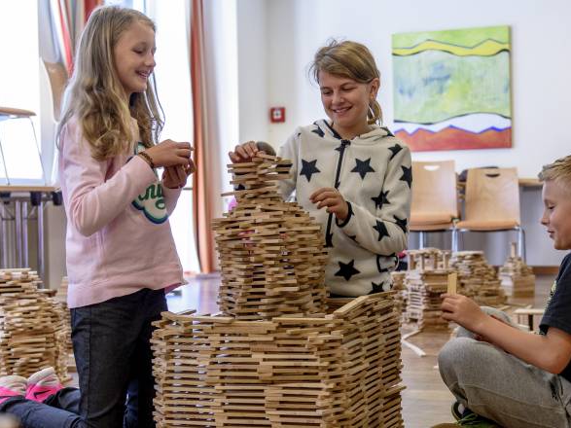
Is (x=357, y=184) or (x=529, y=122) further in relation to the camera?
(x=529, y=122)

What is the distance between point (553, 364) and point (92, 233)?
1172 millimetres

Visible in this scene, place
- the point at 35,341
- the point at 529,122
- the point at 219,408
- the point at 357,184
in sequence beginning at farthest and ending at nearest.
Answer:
1. the point at 529,122
2. the point at 35,341
3. the point at 357,184
4. the point at 219,408

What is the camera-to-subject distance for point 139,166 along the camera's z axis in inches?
80.4

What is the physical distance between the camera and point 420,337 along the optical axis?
474 centimetres

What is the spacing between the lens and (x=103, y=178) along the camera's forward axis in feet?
7.03

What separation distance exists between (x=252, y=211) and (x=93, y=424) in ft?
2.26

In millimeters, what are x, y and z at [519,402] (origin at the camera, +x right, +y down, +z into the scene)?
(615, 495, 2184)

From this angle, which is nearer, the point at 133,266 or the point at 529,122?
the point at 133,266

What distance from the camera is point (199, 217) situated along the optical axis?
8977 millimetres

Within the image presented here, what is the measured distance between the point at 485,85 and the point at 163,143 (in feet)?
24.9

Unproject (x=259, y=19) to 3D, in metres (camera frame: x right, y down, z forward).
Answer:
(-0.31, -2.30, 10.09)

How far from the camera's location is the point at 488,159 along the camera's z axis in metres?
9.15

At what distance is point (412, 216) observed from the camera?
817cm

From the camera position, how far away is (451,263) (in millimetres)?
5931

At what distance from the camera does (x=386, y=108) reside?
381 inches

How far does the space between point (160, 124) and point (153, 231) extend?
352mm

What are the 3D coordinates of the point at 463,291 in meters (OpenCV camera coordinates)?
(1.18, 0.51, 5.52)

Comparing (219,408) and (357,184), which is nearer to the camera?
(219,408)

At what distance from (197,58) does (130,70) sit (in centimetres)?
707

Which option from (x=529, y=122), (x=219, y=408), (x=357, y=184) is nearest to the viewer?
(x=219, y=408)

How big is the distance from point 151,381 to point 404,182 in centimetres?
87

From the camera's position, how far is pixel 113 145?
6.94 ft
